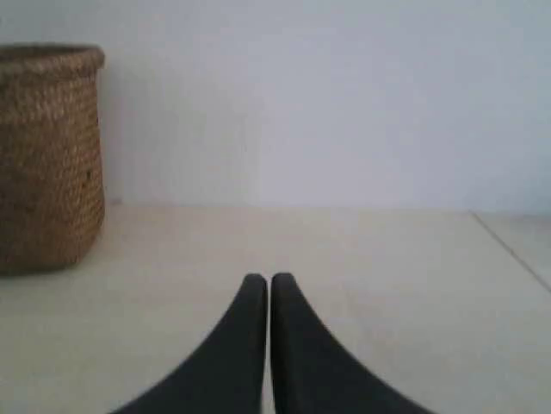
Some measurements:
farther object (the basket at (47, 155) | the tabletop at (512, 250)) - The tabletop
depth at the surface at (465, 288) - 513 mm
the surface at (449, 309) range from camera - 475 mm
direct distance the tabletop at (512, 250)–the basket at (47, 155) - 607 mm
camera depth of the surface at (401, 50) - 607 mm
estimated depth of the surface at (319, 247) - 588 mm
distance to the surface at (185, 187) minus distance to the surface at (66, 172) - 205 mm
